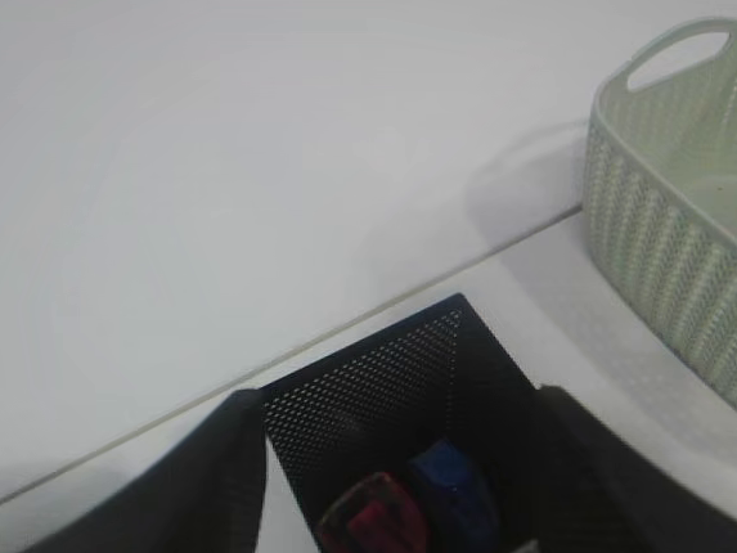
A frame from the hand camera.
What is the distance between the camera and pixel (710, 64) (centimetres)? I'd estimate 31.4 centimetres.
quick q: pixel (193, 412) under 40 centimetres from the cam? yes
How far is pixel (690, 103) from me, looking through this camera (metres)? It's 0.323 metres away.
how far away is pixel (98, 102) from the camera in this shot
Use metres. The depth is 0.447 metres.
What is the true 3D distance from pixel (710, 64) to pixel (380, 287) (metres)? That's roughly 0.201 metres.
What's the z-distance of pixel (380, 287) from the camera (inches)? Approximately 13.0 inches.
